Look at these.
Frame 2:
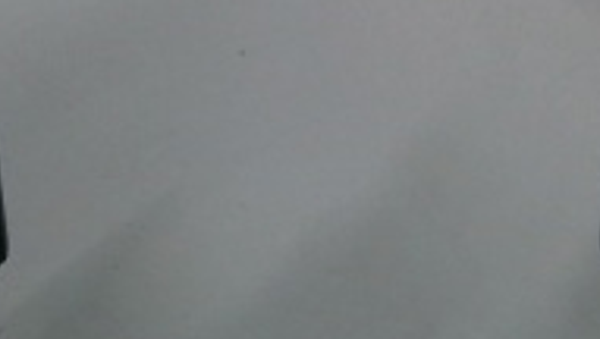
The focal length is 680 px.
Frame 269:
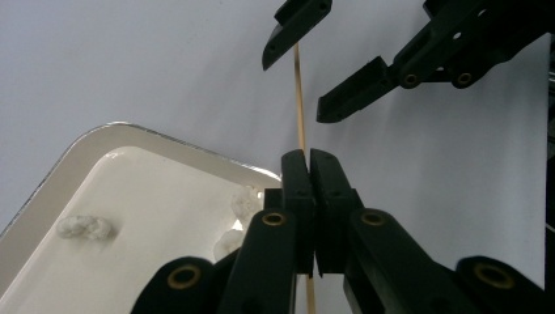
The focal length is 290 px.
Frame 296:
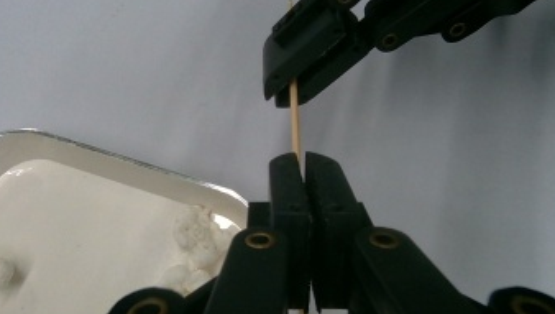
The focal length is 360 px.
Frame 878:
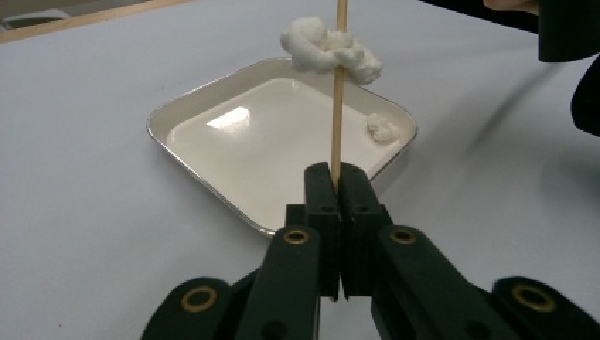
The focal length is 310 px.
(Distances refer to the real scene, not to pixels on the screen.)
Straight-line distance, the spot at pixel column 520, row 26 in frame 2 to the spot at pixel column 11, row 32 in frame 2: 4.6 inches.
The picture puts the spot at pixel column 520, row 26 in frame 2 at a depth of 6.3 inches.
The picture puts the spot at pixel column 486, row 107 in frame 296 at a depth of 7.4 inches.
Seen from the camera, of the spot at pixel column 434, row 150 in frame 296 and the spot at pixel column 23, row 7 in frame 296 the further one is the spot at pixel column 23, row 7 in frame 296.
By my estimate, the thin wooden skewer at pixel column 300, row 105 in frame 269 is 7.8 inches from the camera.
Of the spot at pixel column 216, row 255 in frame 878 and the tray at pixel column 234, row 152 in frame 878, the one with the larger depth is the tray at pixel column 234, row 152 in frame 878.
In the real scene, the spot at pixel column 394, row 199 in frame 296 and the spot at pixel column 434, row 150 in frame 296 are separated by 1.3 inches, point to point.
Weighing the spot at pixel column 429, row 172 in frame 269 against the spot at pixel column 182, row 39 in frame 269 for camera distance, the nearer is the spot at pixel column 429, row 172 in frame 269.
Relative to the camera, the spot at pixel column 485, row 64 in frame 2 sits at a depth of 6.1 inches.
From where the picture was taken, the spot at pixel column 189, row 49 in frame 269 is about 8.9 inches away.
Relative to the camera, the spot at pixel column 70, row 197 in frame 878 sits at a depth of 7.2 inches.
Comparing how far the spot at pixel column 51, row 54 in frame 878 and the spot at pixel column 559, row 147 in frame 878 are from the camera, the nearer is the spot at pixel column 559, row 147 in frame 878.
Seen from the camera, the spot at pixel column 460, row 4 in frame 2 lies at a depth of 6.4 inches.
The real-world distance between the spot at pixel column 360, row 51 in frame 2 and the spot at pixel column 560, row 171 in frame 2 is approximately 1.9 inches.
